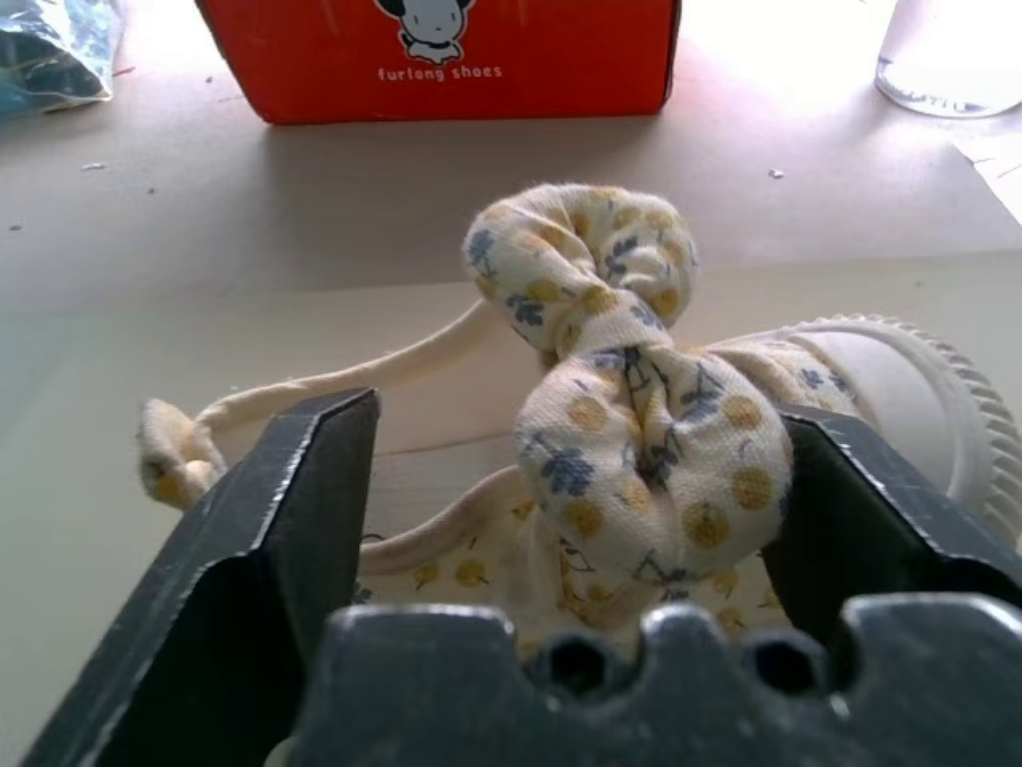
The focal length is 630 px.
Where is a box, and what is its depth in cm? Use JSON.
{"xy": [310, 59], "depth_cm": 29.4}
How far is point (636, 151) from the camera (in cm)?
28.1
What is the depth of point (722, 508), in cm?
7.5
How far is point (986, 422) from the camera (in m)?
0.113
